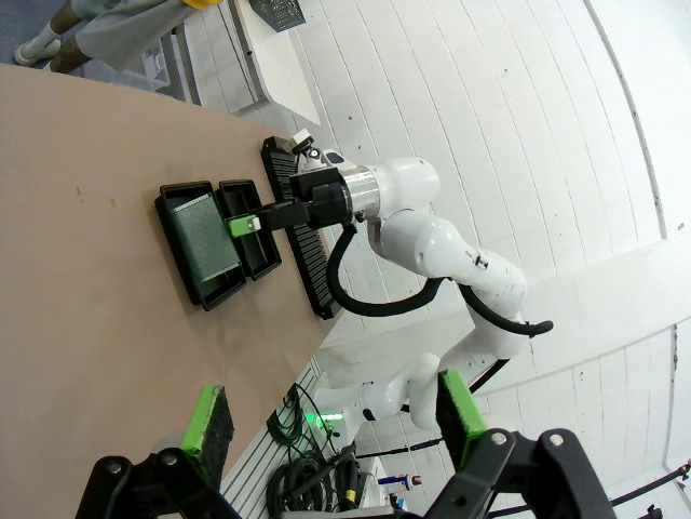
Out of the counter at (98, 325) and the surface at (412, 23), closest to the camera is the counter at (98, 325).
Relative to the camera, the green BCB at (206, 231) sits at a depth of fifty-eight centimetres.
Measured point to point, the green BCB at (206, 231) and the counter at (98, 325) are twenty-four centimetres apart.
The surface at (410, 24) lies at roughly one hundred ninety-three centimetres from the camera.
Of the two, the surface at (414, 467) and the surface at (511, 483), the farther is the surface at (414, 467).
Judging by eye, the surface at (332, 178) is fifty-six centimetres from the camera.
From the viewpoint of this photo, the surface at (421, 449) is two hundred twenty-seven centimetres away.
From the viewpoint of this photo, the surface at (199, 213) is fifty-seven centimetres away.
